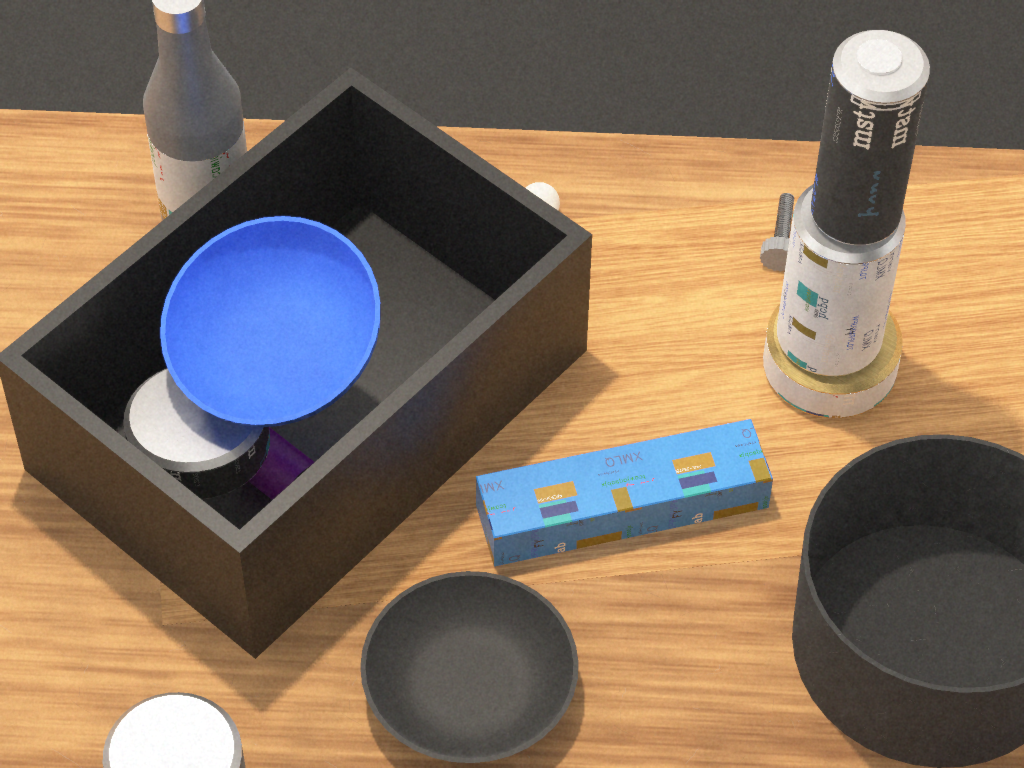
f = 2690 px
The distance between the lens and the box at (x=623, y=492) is 1.62 meters.
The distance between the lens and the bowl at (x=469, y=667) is 1.58 meters.
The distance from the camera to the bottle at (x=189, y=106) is 1.63 meters.
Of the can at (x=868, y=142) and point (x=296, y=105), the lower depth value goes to the can at (x=868, y=142).
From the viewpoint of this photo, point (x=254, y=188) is 1.66 meters away.
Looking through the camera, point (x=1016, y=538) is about 1.61 meters away.
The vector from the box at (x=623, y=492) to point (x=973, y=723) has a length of 0.25 meters.
